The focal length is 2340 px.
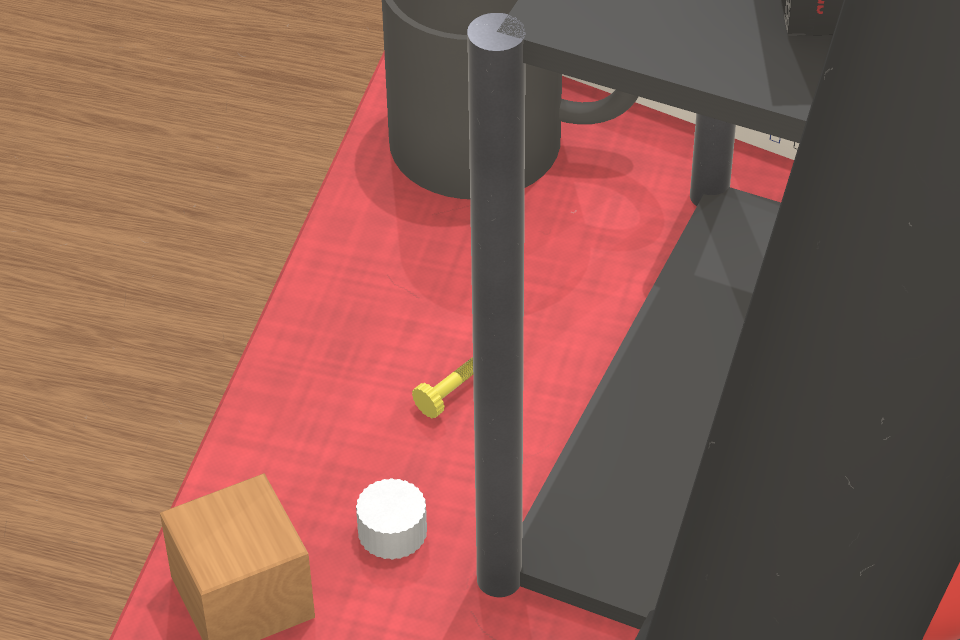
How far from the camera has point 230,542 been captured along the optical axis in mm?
846

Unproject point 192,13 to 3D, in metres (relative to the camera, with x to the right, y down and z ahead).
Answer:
(-0.285, -0.304, 2.325)

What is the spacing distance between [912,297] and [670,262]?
0.545 metres

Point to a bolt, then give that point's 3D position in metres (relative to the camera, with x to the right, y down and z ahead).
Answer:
[435, 394], at (-0.018, 0.030, 0.930)

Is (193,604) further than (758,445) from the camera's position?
Yes

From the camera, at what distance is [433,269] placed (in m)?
0.994

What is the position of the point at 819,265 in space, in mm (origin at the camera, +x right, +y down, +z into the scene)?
(65, -11, 452)

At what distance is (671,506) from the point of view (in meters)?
0.896

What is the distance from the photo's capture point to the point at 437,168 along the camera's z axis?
1014 mm

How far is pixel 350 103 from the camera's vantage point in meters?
2.234

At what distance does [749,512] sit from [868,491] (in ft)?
0.115

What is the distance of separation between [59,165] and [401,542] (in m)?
1.363

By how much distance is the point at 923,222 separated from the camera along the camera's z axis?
0.425m

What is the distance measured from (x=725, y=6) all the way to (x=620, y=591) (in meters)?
0.263

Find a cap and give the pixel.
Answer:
(391, 518)

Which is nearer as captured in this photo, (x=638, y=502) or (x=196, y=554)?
(x=196, y=554)

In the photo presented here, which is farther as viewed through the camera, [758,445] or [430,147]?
[430,147]

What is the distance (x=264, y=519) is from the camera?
853 millimetres

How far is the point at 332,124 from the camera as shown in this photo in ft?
7.264
